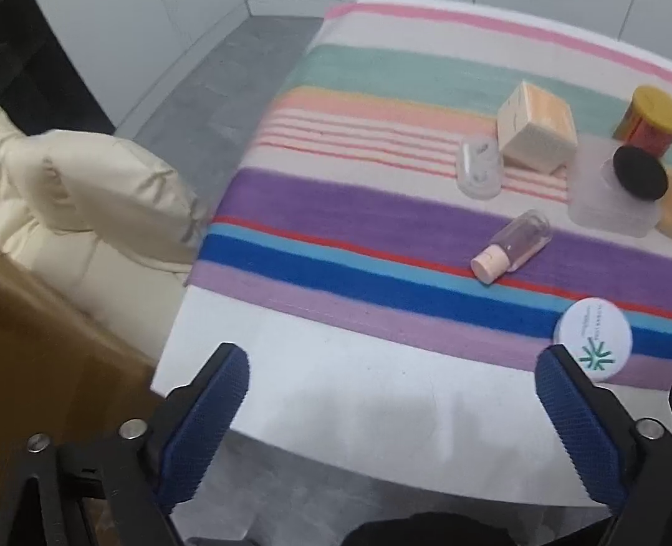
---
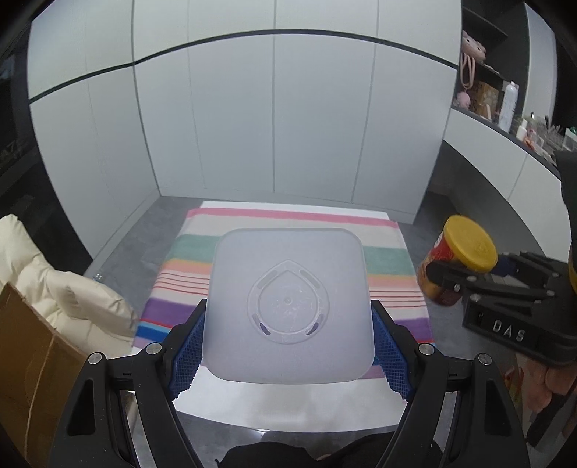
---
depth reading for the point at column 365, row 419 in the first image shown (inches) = 9
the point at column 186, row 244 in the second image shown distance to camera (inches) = 20
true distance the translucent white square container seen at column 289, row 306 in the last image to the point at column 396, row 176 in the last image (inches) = 49
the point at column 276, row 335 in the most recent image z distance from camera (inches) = 4
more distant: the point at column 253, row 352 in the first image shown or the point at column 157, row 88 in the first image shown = point at column 157, row 88 in the first image shown
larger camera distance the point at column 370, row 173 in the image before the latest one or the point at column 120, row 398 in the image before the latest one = point at column 370, row 173 in the image before the latest one
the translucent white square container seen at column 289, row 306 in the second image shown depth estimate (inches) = 4
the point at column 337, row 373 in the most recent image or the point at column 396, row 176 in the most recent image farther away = point at column 396, row 176 in the most recent image
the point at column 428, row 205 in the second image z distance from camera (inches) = 60
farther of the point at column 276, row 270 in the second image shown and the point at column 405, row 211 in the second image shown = point at column 405, row 211 in the second image shown
